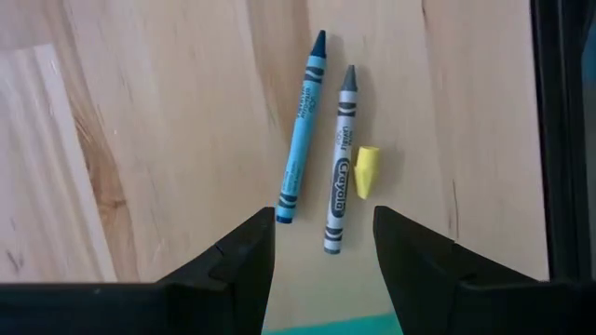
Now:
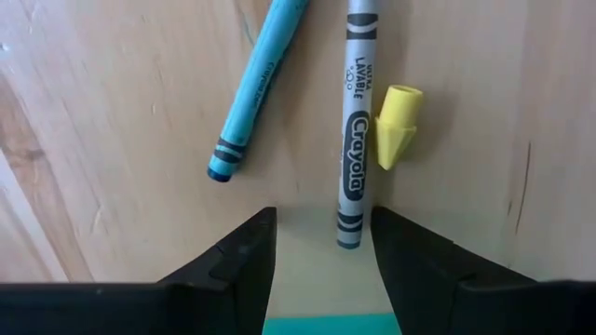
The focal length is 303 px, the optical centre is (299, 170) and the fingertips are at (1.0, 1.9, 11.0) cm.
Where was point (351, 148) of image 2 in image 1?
[338, 181]
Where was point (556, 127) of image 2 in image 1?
[466, 168]
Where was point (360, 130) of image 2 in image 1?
[344, 170]
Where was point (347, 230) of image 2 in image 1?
[332, 239]
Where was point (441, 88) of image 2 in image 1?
[393, 148]
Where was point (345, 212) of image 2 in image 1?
[331, 226]
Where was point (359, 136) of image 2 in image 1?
[343, 173]
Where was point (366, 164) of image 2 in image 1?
[347, 193]
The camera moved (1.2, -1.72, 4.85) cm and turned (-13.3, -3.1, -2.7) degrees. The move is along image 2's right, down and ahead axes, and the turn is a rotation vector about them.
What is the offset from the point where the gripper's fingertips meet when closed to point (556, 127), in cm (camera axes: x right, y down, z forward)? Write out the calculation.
Same point in image 1: (466, 168)
Lens distortion: small
With the camera's turn undone = (466, 168) rotated by (13.3, 3.1, 2.7) degrees = (495, 104)
Disparity in x = 495 - 556 = -61 px
Pixels from centre = 495 - 299 = 196 px
Depth = (focal length * move right - pixels from centre * move ahead) / disparity = (303 * 1.2 - 196 * 4.85) / (-61) = (363.6 - 950.6) / (-61) = -587 / (-61) = 9.6 cm
Right of the camera = (x - centre x) * depth / focal length = (556 - 299) * 9.6 / 303 = 8.1 cm
Down from the camera = (y - centre y) * depth / focal length = (127 - 170) * 9.6 / 303 = -1.4 cm
From the fingertips = (right, down, depth) - fingertips = (8.1, -1.4, 9.6) - (1.0, 1.9, 11.0) = (7.1, -3.3, -1.4) cm
Between the fingers? no
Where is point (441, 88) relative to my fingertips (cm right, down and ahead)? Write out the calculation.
Same point in image 1: (393, 148)
Lens distortion: small, but the shift is too small to rely on once the turn is undone
Depth ~ 9.1 cm
Right of the camera = (x - centre x) * depth / focal length = (441 - 299) * 9.1 / 303 = 4.3 cm
Down from the camera = (y - centre y) * depth / focal length = (88 - 170) * 9.1 / 303 = -2.5 cm
From the fingertips = (right, down, depth) - fingertips = (4.3, -2.5, 9.1) - (1.0, 1.9, 11.0) = (3.3, -4.4, -1.9) cm
Between the fingers? no
